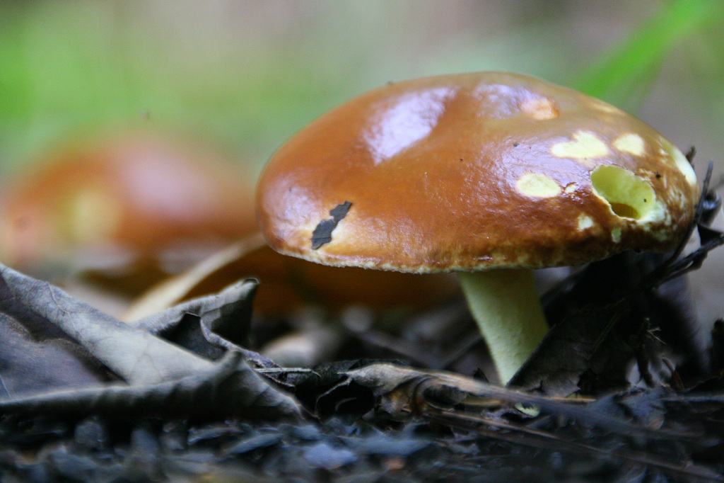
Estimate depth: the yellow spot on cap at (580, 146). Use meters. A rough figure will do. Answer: About 0.12 meters
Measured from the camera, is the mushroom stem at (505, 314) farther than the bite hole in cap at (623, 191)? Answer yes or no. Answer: Yes
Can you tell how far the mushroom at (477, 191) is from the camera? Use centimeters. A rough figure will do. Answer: About 12 centimeters
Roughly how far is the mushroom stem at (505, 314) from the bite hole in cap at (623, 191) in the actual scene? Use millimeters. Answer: About 34 millimeters
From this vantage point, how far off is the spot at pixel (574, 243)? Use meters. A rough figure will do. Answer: About 0.11 meters
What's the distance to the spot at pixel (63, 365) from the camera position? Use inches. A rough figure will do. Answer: About 5 inches
